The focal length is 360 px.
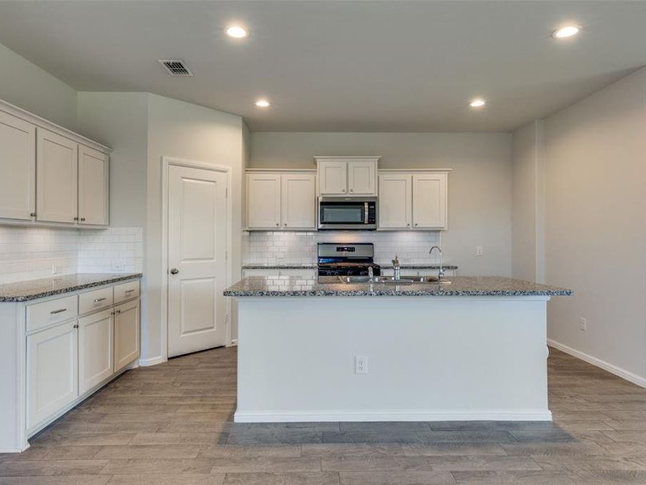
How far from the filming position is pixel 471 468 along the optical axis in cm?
204

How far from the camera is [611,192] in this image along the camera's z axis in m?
3.58

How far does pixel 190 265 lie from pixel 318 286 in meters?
2.00

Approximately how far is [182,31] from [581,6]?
8.80 feet

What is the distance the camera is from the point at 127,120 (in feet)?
11.9

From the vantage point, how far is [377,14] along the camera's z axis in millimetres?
2389

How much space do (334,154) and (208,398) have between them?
11.8 ft

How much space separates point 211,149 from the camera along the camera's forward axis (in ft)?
13.6

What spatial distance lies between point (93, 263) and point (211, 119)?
6.72ft

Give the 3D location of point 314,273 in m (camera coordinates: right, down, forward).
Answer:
(-0.12, 0.41, 4.69)

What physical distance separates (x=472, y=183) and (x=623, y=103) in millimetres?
1981

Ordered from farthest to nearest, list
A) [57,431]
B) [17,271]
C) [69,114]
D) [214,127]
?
[214,127], [69,114], [17,271], [57,431]

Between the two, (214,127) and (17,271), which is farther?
(214,127)

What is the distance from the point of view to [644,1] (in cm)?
234

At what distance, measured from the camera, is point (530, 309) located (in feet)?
8.50

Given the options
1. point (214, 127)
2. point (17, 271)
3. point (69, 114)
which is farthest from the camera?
point (214, 127)

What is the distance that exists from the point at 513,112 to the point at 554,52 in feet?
4.95

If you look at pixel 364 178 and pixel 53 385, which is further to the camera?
pixel 364 178

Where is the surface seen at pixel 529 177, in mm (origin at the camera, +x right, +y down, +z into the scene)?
(2719, -860, 4849)

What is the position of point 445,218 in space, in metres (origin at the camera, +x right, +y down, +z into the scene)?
(1.66, -0.33, 4.95)

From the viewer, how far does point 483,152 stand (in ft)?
17.4

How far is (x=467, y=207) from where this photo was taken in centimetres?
530

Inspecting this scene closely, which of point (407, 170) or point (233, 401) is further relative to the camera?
point (407, 170)
